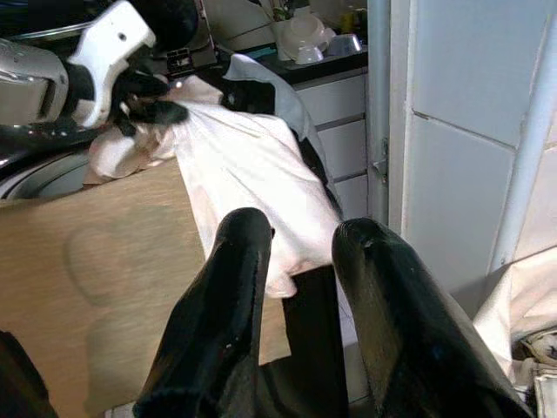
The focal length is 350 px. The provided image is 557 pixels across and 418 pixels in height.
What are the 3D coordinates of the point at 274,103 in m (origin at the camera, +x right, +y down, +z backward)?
(-0.003, -0.120, -0.420)

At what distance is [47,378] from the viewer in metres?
0.418

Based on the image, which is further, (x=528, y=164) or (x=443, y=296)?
(x=528, y=164)

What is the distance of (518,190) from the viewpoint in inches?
10.39

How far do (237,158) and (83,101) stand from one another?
0.502 feet

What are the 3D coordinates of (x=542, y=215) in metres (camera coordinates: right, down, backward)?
(0.215, 0.010, -0.280)

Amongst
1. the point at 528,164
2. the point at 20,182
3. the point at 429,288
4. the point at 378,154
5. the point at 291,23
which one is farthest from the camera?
the point at 291,23

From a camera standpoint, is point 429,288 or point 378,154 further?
point 378,154

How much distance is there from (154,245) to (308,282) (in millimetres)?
219

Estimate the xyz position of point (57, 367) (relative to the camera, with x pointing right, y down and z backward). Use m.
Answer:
(-0.262, 0.196, -0.415)

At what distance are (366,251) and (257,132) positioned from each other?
1.082 ft

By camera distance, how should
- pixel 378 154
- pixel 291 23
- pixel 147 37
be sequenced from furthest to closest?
pixel 291 23
pixel 378 154
pixel 147 37

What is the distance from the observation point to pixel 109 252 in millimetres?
379

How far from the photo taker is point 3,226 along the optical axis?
0.346 m

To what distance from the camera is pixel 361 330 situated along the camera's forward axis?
0.258 feet

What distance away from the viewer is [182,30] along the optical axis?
63.8cm

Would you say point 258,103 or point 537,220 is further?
point 258,103

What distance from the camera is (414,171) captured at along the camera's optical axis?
1.204 ft

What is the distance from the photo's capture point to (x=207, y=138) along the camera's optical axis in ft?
1.239

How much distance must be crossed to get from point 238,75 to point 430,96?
12.80 inches

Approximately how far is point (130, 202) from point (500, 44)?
0.352 metres

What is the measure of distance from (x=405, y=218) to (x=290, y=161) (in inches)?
5.87

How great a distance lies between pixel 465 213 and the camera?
31.6cm
